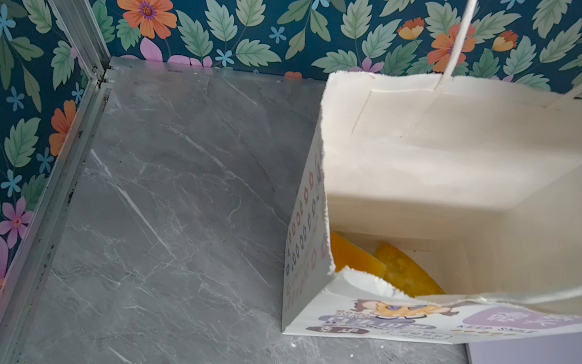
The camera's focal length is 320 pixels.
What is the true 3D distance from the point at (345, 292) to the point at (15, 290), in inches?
17.5

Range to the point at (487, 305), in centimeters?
14.9

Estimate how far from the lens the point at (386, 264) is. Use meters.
0.371

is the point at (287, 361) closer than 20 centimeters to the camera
nope

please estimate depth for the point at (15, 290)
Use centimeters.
38.2

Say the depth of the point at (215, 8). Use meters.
0.504

